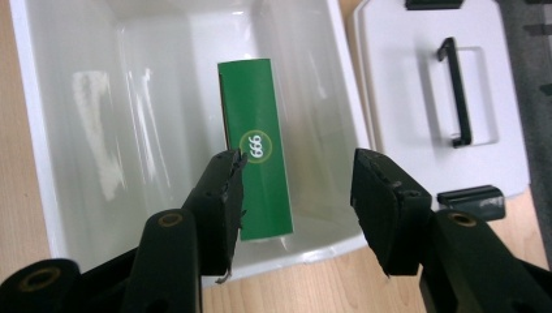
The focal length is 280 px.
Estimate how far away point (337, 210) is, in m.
0.206
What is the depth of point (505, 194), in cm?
30.2
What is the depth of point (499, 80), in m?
0.313
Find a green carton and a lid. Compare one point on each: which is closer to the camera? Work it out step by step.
Green carton: at (250, 110), depth ≈ 14.3 cm
Lid: at (418, 116), depth ≈ 29.0 cm
Comparison: 14.3 < 29.0
Closer: green carton
